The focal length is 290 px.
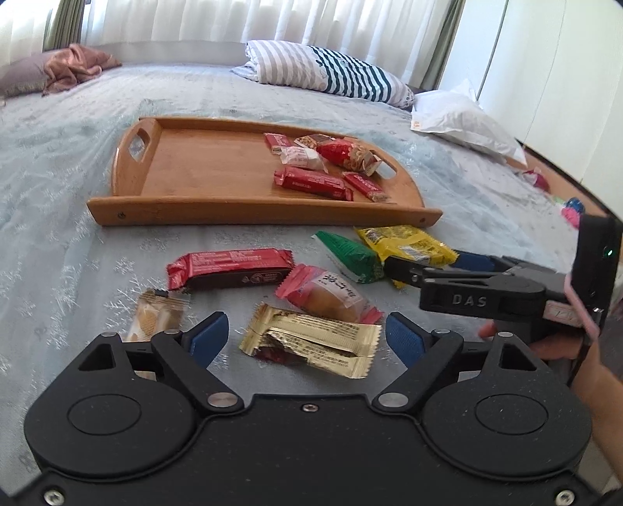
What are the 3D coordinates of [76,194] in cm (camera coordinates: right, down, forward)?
(-22.1, -4.8, 20.6)

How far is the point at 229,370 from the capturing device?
14.1cm

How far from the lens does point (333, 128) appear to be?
0.55 m

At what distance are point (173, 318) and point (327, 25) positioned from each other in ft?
5.74

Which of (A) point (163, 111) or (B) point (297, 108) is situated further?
(B) point (297, 108)

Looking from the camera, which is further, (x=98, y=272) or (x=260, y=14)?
(x=260, y=14)

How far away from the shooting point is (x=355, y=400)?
2.38 inches

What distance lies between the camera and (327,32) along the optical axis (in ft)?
4.41

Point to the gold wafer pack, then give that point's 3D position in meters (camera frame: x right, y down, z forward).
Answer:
(311, 343), at (0.001, 0.048, 0.139)

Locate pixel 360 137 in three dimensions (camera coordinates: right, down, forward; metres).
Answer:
(0.094, -0.201, 0.514)

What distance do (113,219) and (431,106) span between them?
4.487 ft

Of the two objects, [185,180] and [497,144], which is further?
[497,144]

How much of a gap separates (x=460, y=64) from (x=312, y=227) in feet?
5.75

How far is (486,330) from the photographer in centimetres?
19.7

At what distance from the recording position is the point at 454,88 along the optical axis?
1.36 meters

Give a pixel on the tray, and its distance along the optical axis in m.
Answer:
(218, 216), 0.232 m

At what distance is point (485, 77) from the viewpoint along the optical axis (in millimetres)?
1170

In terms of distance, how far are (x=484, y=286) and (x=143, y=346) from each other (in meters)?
0.18

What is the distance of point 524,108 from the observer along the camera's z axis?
1.00m
